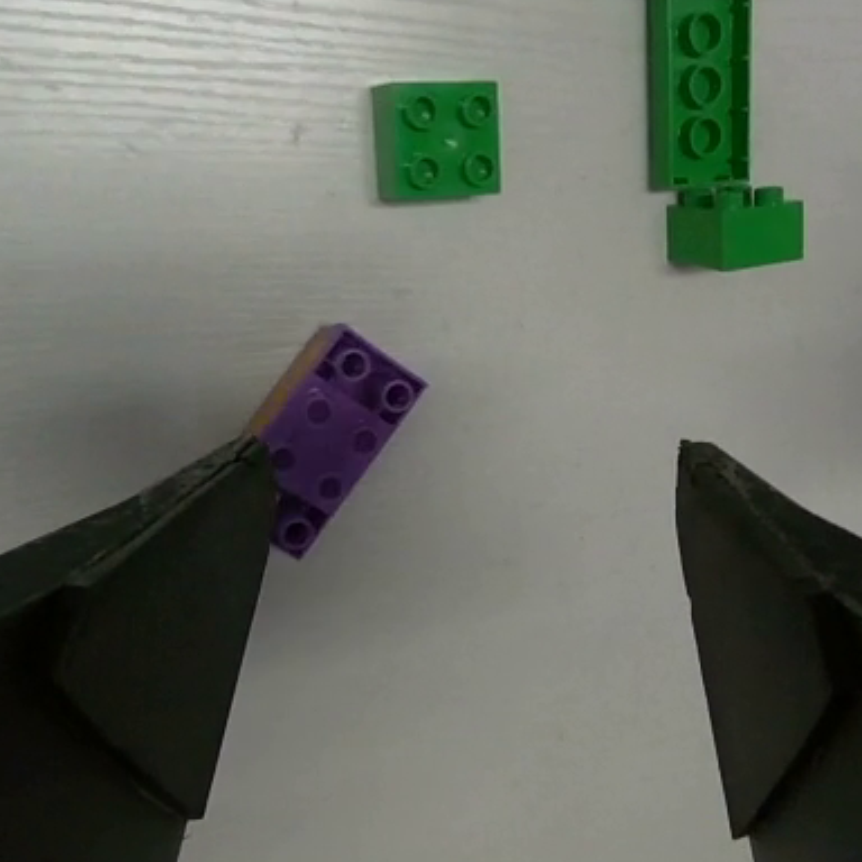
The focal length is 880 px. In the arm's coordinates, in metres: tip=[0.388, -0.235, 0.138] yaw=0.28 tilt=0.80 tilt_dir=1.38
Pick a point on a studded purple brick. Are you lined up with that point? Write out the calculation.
Studded purple brick: pixel (344, 436)
Going straight down, the gripper lands at: (324, 355)
Offset right in the picture ~ 0.004 m
Offset up in the picture ~ -0.024 m
Picture right, in the arm's axes = (cos(yaw), sin(yaw)) = (cos(0.28), sin(0.28)) = (0.961, 0.276)
Picture up, in the arm's axes = (-sin(yaw), cos(yaw)) = (-0.276, 0.961)
Move = offset right * picture right + offset up * picture up = 0.004 * (0.961, 0.276) + (-0.024) * (-0.276, 0.961) = (0.010, -0.022) m
Goal = tip + move = (0.388, -0.235) + (0.010, -0.022) = (0.398, -0.257) m
Distance to move = sqrt(0.010**2 + (-0.022)**2) = 0.024 m
Lined up (within 0.02 m)? 0.024 >= 0.02, so no
